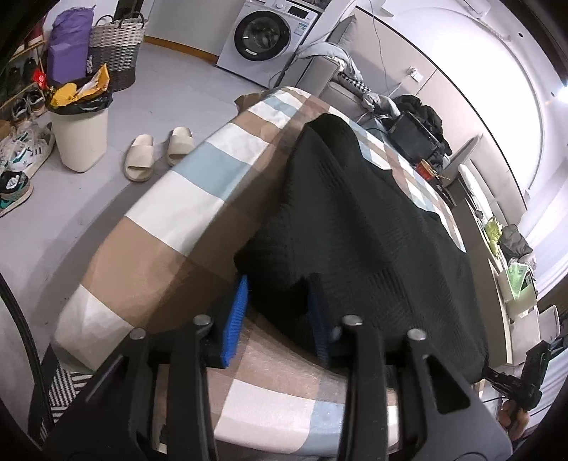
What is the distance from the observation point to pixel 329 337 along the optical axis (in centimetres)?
7.2

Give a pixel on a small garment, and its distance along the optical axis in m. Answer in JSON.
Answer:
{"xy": [359, 227], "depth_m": 0.211}

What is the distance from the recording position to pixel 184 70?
5.280ft

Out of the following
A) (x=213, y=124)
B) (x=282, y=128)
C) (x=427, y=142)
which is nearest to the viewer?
(x=282, y=128)

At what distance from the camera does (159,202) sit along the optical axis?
6.61 inches

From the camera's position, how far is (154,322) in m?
0.117

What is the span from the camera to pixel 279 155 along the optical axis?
0.285 m

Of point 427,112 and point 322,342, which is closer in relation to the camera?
point 322,342

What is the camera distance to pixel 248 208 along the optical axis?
0.693ft

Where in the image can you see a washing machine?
[266, 35]

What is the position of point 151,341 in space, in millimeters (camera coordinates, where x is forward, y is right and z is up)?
(65, -48, -44)

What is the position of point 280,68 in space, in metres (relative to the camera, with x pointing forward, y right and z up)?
(1.750, 0.029, 1.540)

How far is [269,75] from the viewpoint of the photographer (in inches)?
72.07

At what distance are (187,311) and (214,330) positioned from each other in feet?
0.236

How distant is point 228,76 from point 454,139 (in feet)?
9.829

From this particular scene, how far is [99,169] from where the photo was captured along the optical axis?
28.70 inches

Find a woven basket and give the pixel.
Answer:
(115,53)

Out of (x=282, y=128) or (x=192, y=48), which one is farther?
(x=192, y=48)

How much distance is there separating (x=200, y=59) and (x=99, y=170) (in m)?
2.111

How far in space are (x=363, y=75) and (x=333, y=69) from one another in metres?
0.988

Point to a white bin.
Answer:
(80,138)
